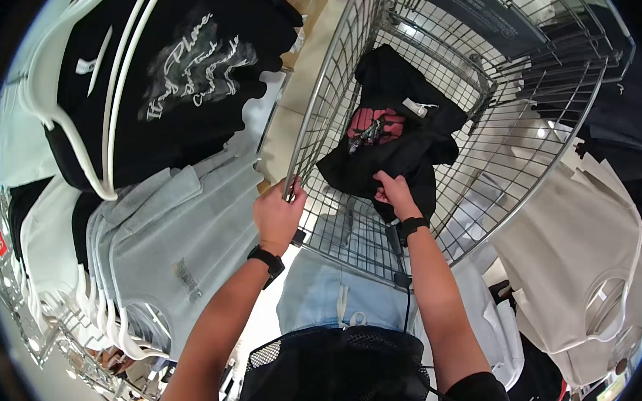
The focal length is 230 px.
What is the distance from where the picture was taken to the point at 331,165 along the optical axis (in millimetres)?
621

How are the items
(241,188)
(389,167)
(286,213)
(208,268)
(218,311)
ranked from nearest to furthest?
1. (218,311)
2. (286,213)
3. (389,167)
4. (208,268)
5. (241,188)

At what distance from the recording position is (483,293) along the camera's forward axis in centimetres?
66.8

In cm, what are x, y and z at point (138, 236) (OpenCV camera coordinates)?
(-40.7, 7.8, 38.0)

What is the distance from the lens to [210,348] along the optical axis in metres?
0.217

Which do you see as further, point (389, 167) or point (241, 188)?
point (241, 188)

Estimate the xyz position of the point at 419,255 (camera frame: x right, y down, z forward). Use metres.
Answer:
(0.186, 0.105, 0.394)

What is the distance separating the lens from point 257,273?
1.137ft

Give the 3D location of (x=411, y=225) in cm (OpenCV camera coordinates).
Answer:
(18.5, 5.1, 43.9)

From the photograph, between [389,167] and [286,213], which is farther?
[389,167]

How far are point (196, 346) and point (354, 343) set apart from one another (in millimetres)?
261

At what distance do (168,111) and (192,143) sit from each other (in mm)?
182

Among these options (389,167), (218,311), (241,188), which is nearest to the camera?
(218,311)

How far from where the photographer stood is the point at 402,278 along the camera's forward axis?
0.476 metres

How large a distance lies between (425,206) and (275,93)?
86.9 cm

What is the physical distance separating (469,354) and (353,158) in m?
0.499

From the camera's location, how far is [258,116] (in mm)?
1065

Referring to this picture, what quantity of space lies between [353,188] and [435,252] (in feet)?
0.935

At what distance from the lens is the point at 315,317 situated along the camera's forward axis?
455 millimetres

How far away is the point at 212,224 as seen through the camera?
65.4 cm

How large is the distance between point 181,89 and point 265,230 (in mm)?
331

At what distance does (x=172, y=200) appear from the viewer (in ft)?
1.525
